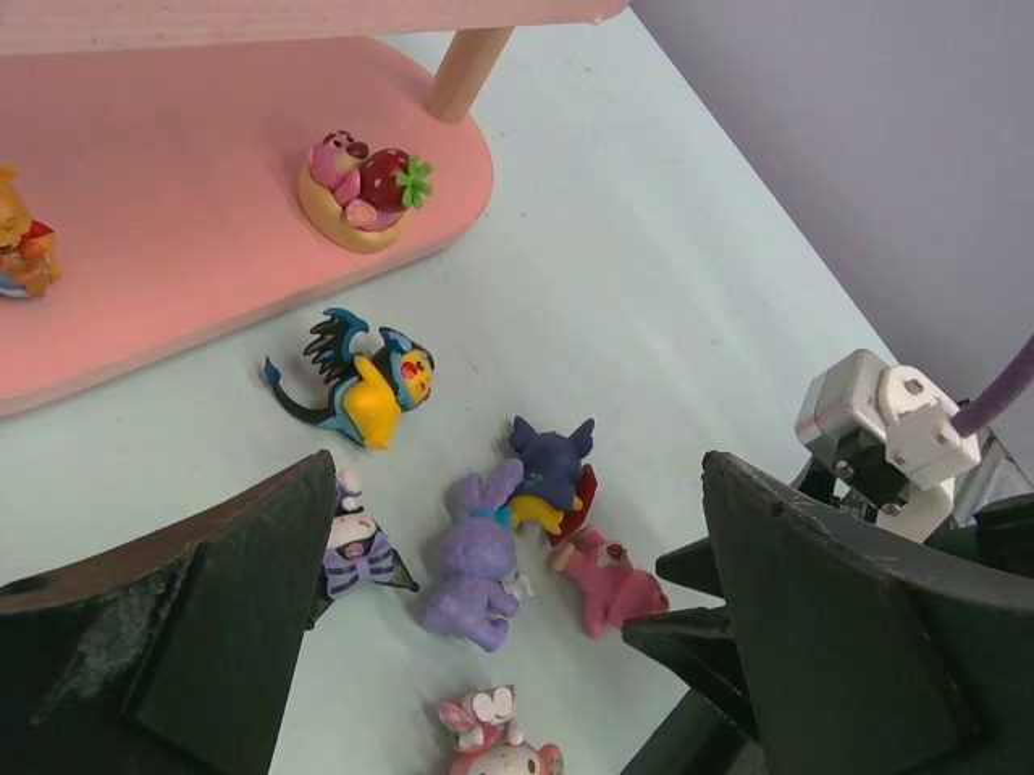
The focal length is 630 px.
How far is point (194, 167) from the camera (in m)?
0.31
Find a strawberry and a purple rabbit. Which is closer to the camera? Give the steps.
Strawberry: pixel (393, 176), depth ≈ 31.0 cm
Purple rabbit: pixel (472, 606), depth ≈ 27.5 cm
Depths: 27.5 < 31.0
Answer: purple rabbit
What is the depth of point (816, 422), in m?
0.21
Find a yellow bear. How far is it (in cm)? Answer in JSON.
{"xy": [29, 267], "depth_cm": 23.6}
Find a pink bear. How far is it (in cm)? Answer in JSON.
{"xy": [619, 590], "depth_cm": 33.1}
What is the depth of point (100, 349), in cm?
25.4
